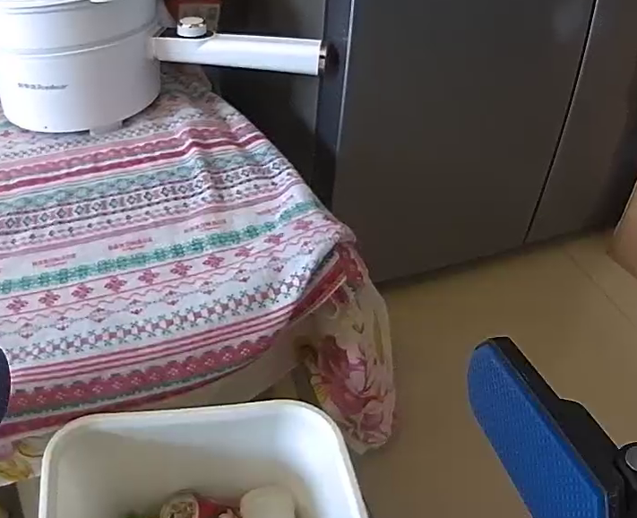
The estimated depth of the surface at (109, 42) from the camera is 21 in.
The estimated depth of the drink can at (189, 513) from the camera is 18 in.
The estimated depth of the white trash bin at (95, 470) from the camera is 16 in.
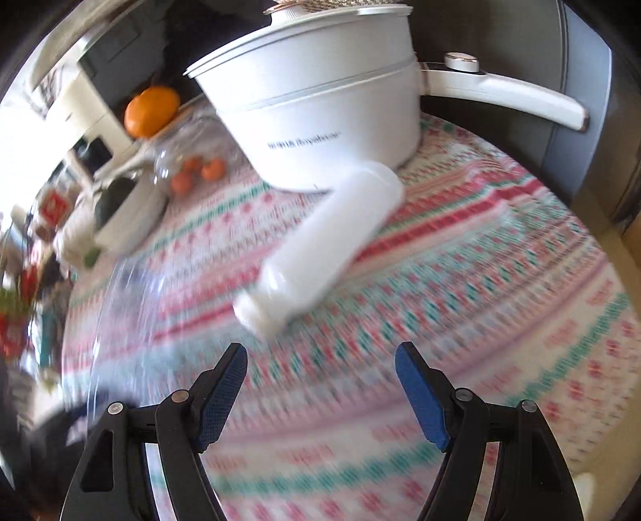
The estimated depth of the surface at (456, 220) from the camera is 8 in.
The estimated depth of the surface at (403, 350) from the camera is 4 in.
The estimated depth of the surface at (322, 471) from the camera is 5 in.
